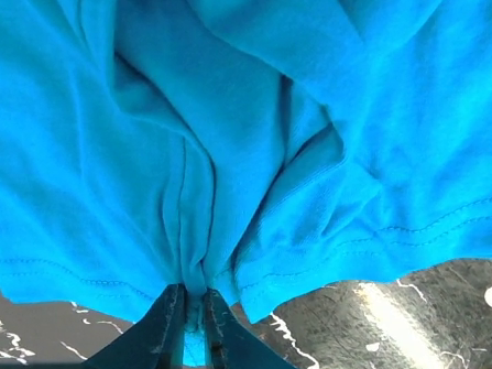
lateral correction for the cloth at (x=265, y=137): Right
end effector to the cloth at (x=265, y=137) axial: 0.02 meters
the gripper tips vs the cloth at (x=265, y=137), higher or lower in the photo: Lower
